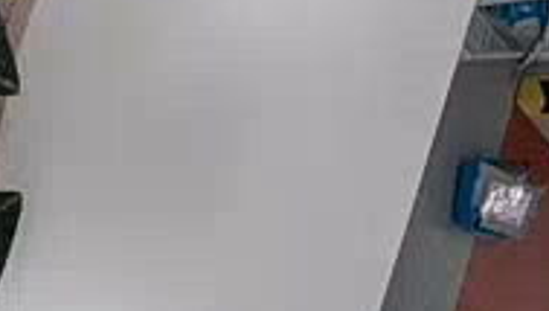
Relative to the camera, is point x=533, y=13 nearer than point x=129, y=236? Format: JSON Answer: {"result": false}
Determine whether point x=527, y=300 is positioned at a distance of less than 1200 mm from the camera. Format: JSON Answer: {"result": false}
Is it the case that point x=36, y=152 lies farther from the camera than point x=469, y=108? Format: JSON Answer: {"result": false}
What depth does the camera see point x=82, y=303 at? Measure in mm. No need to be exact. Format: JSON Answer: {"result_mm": 234}
